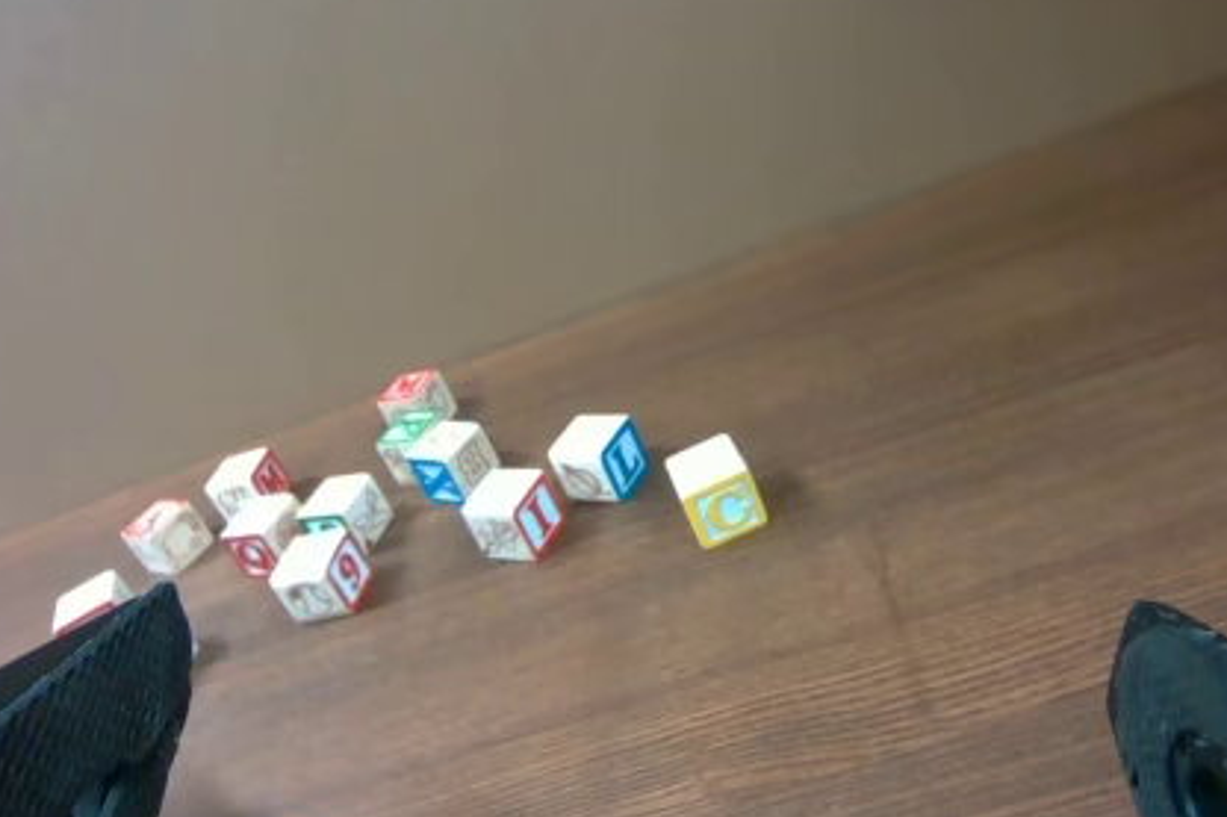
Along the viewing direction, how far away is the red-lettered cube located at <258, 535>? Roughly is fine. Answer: 48 centimeters.
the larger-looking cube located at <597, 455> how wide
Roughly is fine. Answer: 5 centimeters.
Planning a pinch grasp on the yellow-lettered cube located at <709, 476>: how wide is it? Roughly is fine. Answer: 3 centimeters.
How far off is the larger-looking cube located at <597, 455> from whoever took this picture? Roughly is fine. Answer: 43 centimeters.
